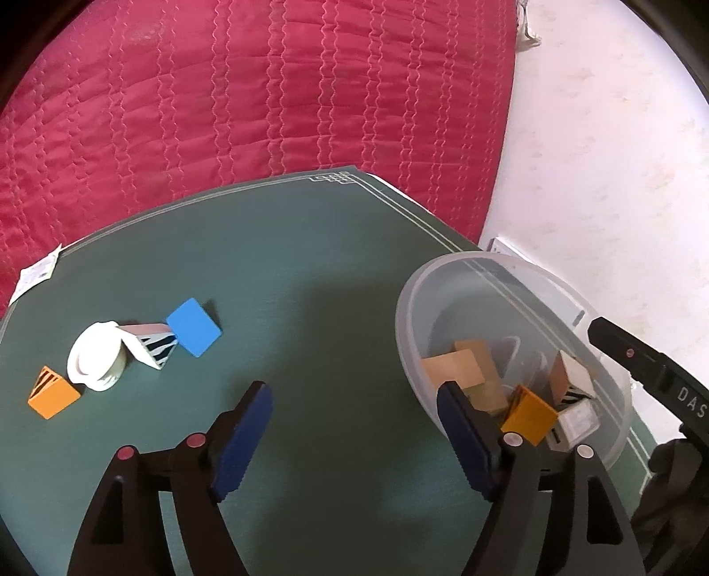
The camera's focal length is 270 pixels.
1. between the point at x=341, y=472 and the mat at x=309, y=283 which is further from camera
The mat at x=309, y=283
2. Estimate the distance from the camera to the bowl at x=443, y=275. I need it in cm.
22.8 cm
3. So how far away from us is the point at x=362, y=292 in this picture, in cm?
24.6 cm
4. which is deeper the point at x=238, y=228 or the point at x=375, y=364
The point at x=238, y=228
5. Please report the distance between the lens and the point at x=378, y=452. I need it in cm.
14.5 cm
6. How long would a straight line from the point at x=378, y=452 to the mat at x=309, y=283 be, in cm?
16.0 cm
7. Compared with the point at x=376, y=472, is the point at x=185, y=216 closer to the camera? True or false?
False
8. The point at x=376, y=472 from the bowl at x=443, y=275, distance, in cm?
16.7 cm
